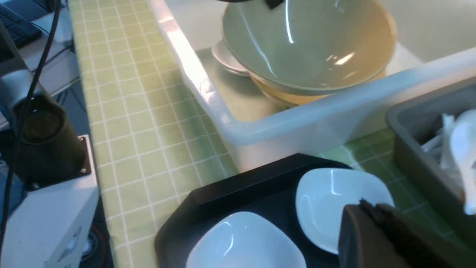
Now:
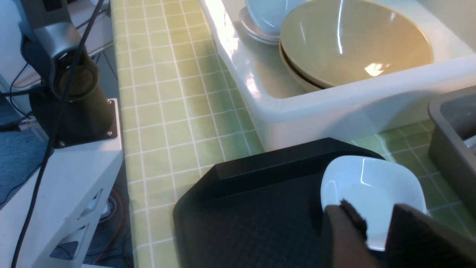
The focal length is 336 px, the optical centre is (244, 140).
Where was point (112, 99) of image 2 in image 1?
[83, 136]
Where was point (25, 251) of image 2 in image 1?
out of view
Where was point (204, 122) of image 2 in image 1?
[178, 150]
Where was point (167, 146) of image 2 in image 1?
[143, 178]
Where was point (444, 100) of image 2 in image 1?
[400, 109]
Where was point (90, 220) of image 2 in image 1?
[70, 260]
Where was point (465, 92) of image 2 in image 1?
[417, 100]
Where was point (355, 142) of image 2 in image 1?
[323, 155]
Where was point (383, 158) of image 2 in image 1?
[351, 168]
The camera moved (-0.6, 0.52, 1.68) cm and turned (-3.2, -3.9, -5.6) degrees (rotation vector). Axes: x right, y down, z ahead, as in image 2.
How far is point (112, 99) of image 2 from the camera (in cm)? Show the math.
Same point in image 1: (83, 136)
Lens distortion: small
With the camera's turn undone = (83, 136) rotated by (3.2, 3.9, 5.6) degrees = (112, 103)
Disparity in y = 103 - 99 = 4 px, too small to triangulate
Depth by eye ~ 58.3 cm
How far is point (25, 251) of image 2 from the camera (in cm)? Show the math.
Same point in image 1: out of view, so can't triangulate
Depth by eye ~ 46.9 cm
